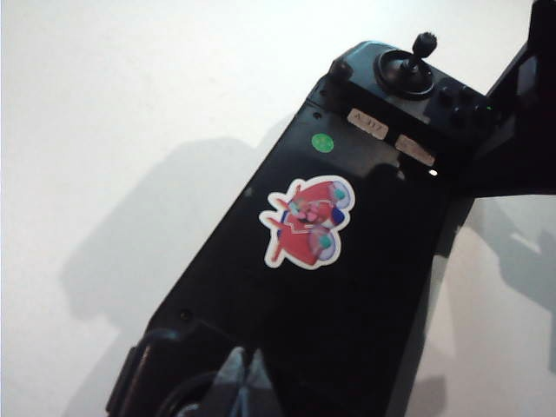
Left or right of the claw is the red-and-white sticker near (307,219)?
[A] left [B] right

[B]

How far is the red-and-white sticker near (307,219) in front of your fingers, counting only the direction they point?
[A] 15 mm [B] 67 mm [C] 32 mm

[B]

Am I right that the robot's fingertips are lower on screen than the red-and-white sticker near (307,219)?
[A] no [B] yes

[B]

